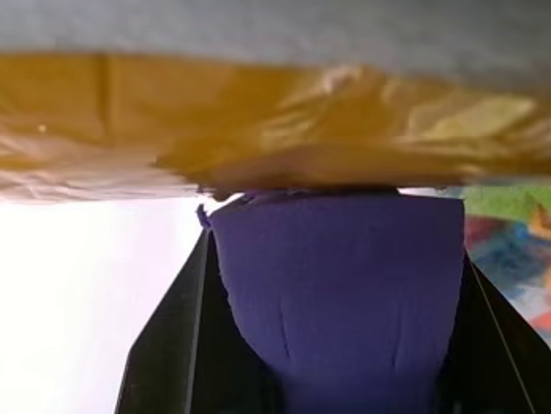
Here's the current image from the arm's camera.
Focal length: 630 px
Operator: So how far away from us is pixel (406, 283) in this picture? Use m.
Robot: It's roughly 0.062 metres from the lens.
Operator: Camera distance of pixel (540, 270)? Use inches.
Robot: It's about 16.6 inches away.
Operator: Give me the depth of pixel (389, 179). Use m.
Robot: 0.058 metres, roughly.
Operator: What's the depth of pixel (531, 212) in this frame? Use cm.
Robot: It's about 40.5 centimetres away.
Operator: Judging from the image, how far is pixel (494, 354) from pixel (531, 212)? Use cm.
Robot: About 37.0 centimetres, straight-line.
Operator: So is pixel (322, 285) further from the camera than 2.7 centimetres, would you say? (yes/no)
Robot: yes
